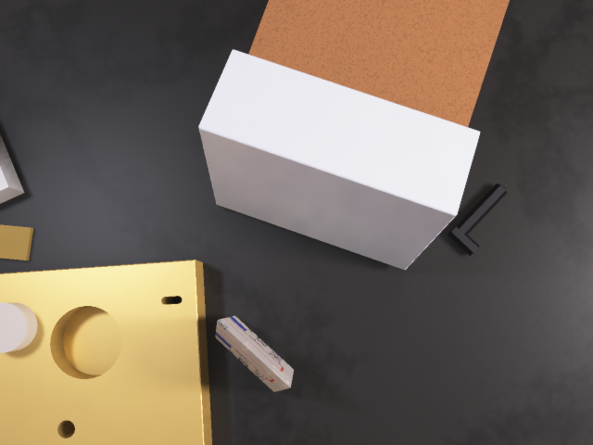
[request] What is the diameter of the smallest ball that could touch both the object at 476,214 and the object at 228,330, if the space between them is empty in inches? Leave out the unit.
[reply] 4.5
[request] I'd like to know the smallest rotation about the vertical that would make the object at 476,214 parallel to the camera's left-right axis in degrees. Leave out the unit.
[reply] 46
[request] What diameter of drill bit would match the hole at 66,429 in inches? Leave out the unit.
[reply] 0.4
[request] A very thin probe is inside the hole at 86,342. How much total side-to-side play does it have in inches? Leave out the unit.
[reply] 1.5
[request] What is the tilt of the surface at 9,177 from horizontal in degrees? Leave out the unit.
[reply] 89
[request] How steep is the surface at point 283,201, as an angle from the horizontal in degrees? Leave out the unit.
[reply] 79
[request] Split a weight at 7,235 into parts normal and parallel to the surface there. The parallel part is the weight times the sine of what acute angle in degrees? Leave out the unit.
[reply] 0
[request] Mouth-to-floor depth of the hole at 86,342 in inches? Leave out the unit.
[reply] 0.7
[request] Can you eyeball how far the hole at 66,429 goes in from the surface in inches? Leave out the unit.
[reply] 0.7
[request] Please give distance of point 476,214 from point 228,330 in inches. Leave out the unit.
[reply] 6.2
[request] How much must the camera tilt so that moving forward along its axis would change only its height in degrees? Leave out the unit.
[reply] 7
